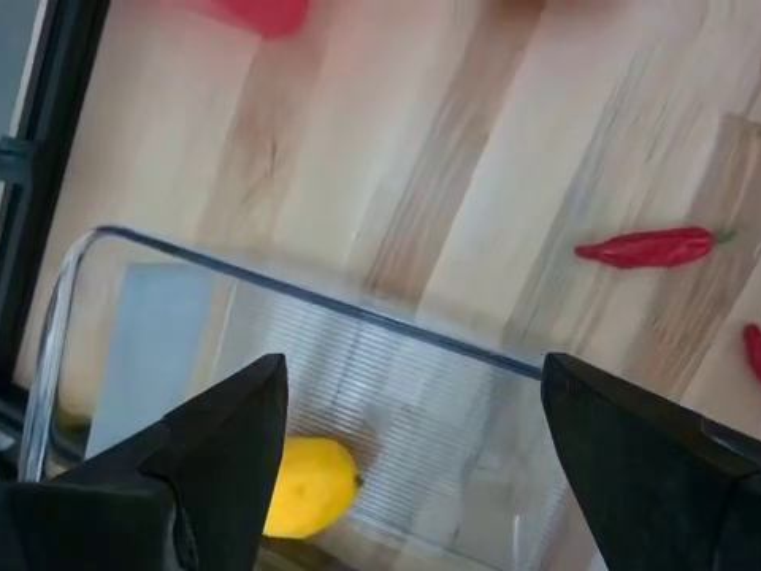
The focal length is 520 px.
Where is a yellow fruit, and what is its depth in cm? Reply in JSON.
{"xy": [308, 486], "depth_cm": 24.3}
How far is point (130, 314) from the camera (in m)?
0.220
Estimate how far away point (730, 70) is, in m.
0.221
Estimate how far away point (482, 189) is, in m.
0.251
